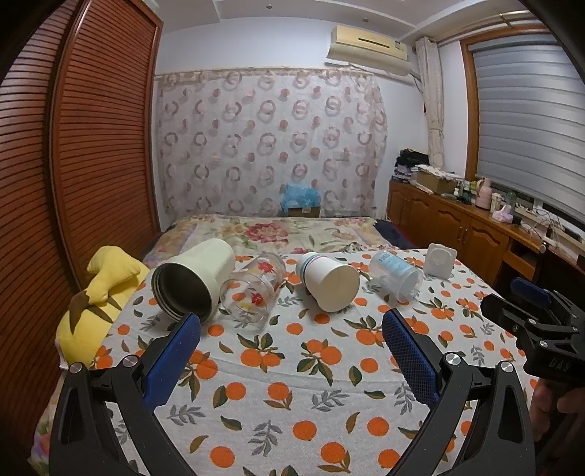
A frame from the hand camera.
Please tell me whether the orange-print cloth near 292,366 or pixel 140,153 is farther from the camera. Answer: pixel 140,153
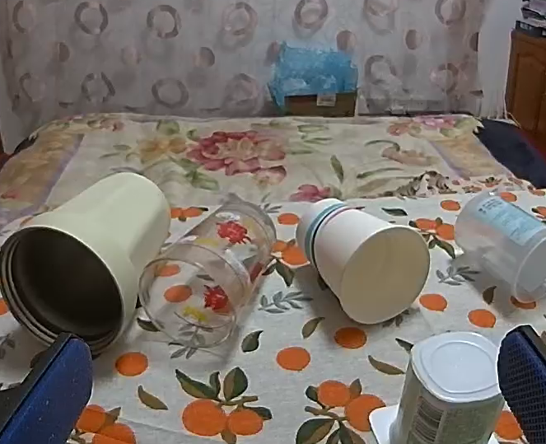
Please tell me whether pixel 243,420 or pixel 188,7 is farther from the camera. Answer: pixel 188,7
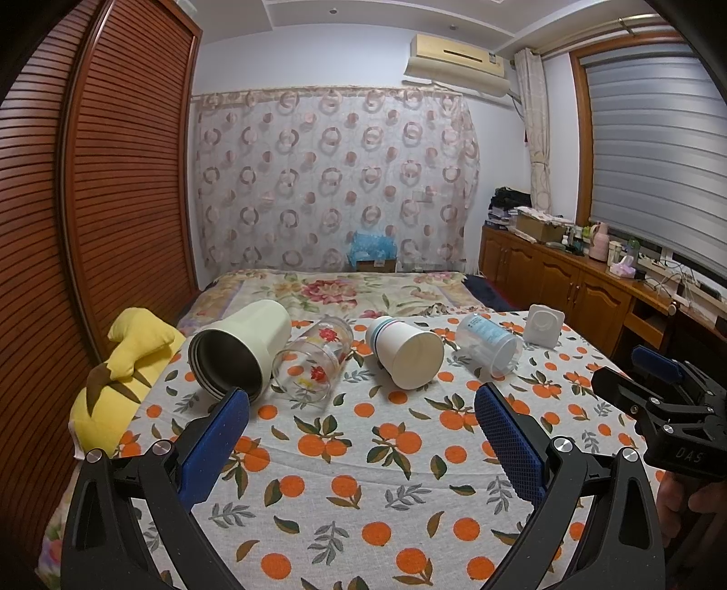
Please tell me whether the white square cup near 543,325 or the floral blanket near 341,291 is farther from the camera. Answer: the floral blanket
